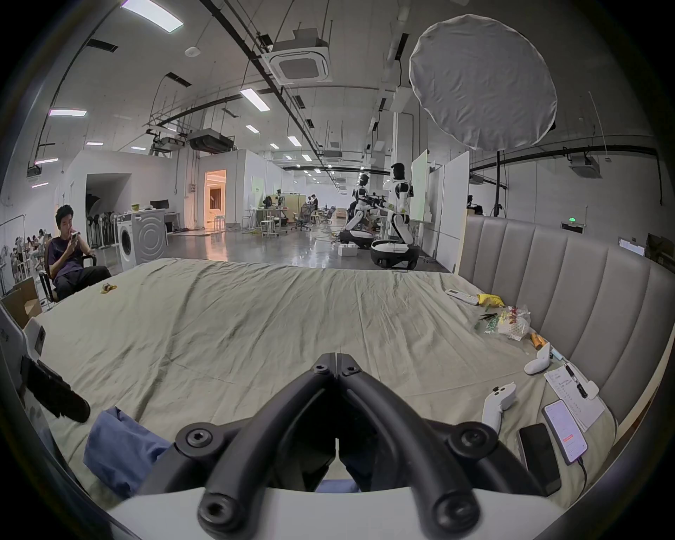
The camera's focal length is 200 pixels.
For the surface at x=193, y=139 and the surface at x=188, y=277, which is farther from the camera? -> the surface at x=193, y=139
Where along the depth axis is the surface at x=325, y=206, counting from the camera? Roughly is fine. -> 7.0 m
What's farther from the viewpoint: the surface at x=342, y=147 or the surface at x=218, y=343? -> the surface at x=342, y=147
Can you measure the surface at x=218, y=343 to the surface at x=188, y=277? Roughly is fine. -> 0.6 m
what depth is the surface at x=299, y=208 at
Roughly is fine. -> 6.7 m
